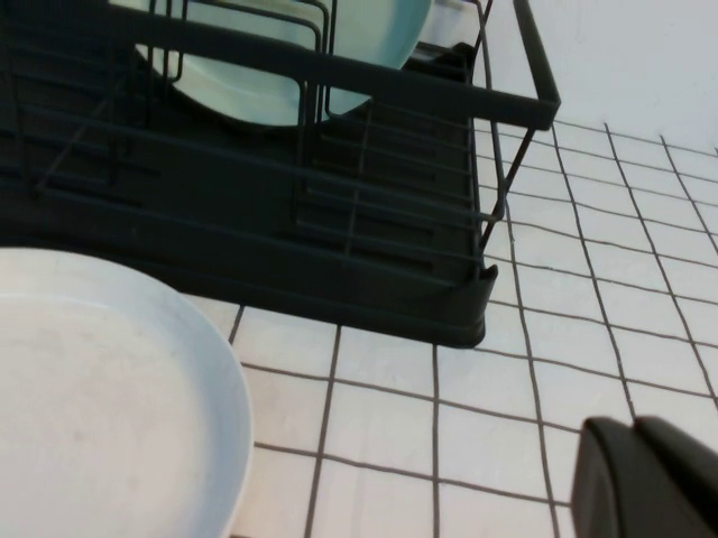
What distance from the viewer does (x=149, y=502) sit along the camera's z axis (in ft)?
0.82

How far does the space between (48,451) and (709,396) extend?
31.7 centimetres

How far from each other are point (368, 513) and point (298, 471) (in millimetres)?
33

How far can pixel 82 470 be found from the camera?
0.26m

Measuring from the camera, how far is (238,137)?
427 mm

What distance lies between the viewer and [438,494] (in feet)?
0.93

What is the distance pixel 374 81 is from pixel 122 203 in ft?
0.54

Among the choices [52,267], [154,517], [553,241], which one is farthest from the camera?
[553,241]

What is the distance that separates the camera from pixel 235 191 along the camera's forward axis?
0.38m

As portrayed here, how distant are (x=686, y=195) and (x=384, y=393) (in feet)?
1.05

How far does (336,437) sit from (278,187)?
0.524 ft

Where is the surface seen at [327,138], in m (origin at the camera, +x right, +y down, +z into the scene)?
(-0.015, -0.089, 0.434)

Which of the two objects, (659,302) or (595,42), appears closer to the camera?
(659,302)

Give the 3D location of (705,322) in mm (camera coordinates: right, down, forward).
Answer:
(208, 27, 401)

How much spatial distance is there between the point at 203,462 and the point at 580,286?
9.77 inches

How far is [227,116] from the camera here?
1.390 feet

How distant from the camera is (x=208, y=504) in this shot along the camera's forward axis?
0.812ft

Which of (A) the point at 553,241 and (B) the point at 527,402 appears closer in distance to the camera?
(B) the point at 527,402

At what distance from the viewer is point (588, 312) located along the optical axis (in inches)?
15.26

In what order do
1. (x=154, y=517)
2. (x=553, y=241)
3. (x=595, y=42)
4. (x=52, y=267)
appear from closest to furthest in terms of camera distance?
(x=154, y=517) → (x=52, y=267) → (x=553, y=241) → (x=595, y=42)

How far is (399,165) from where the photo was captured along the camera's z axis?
43.5 centimetres

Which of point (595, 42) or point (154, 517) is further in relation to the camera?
point (595, 42)

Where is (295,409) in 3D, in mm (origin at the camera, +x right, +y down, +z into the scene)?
(-24, 59, 300)
